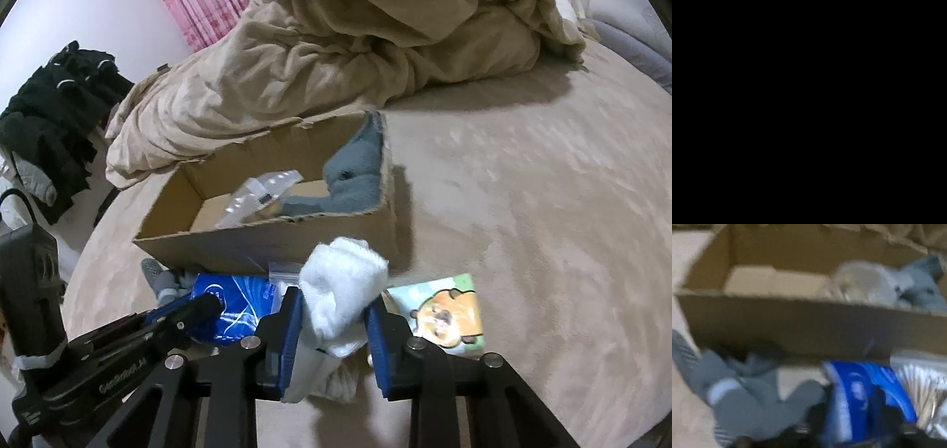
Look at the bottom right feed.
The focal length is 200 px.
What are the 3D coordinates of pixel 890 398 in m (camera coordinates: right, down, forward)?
(0.051, 0.040, 0.113)

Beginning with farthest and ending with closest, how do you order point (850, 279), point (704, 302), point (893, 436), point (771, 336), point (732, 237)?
point (732, 237) → point (850, 279) → point (771, 336) → point (704, 302) → point (893, 436)

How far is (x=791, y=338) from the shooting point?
137 millimetres

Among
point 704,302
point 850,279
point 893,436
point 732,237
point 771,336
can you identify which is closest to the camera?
point 893,436

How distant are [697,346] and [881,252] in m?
0.213

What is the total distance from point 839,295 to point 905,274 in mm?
68

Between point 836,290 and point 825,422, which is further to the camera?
point 836,290

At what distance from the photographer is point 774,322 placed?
12.0 centimetres

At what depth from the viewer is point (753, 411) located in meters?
0.107

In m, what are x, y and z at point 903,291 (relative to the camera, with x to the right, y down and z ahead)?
(0.080, -0.040, 0.152)

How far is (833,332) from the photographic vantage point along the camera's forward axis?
0.428 ft

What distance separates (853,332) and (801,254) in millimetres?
124

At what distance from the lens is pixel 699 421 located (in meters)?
0.121

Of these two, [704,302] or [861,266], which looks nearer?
[704,302]

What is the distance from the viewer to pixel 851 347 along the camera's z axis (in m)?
0.148

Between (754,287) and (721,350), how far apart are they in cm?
8.3

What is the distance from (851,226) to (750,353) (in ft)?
0.529

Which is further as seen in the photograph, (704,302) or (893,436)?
(704,302)

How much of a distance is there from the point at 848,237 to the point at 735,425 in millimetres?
201

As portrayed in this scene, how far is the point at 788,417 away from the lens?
113 millimetres

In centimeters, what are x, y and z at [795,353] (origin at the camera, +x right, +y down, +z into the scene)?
(-1.1, 1.4, 15.5)

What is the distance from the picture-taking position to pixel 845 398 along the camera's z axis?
11.0 centimetres

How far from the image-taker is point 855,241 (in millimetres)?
196
